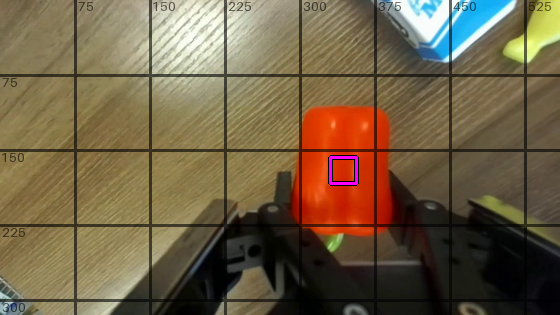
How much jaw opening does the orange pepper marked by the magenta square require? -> 4.2 cm.
